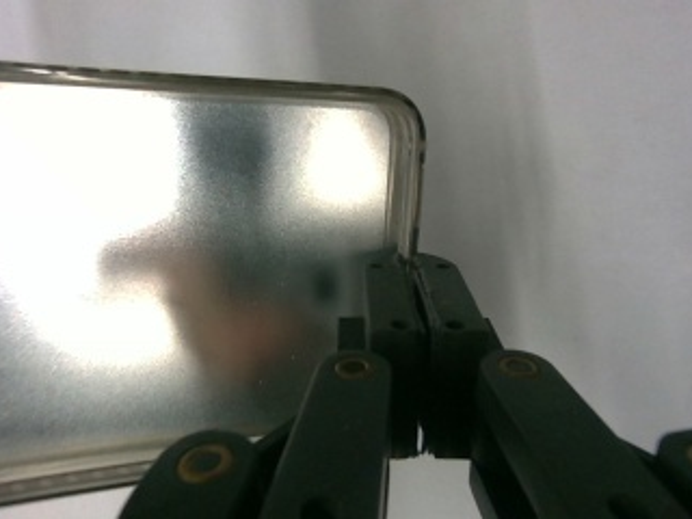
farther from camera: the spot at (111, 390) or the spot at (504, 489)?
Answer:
The spot at (111, 390)
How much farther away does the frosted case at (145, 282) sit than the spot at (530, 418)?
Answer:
0.049m
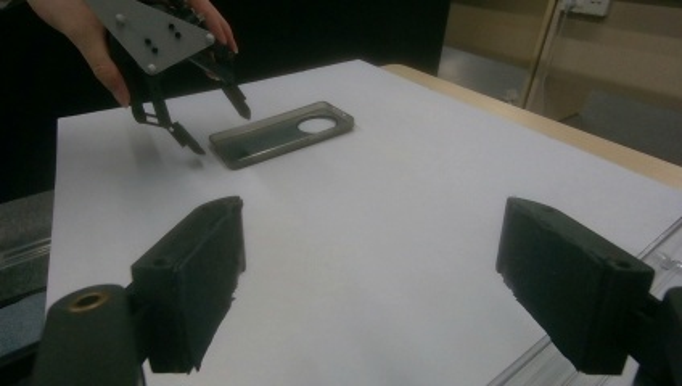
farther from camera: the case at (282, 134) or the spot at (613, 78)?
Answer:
The spot at (613, 78)
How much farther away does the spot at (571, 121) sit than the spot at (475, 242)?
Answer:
1.643m
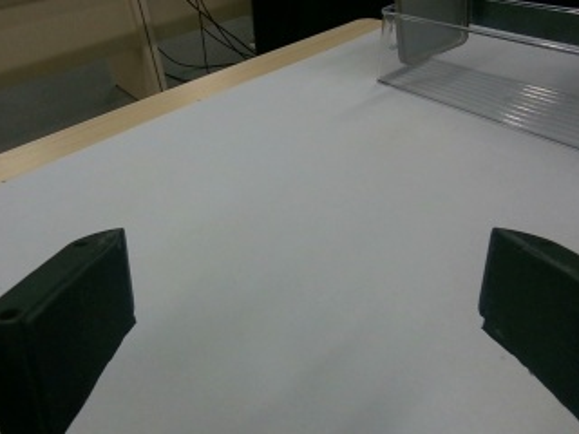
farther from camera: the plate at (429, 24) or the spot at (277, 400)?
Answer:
The plate at (429, 24)
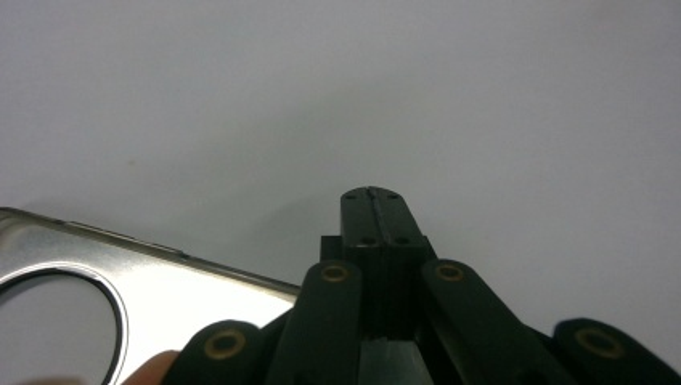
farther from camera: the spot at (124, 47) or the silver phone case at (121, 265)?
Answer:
The spot at (124, 47)
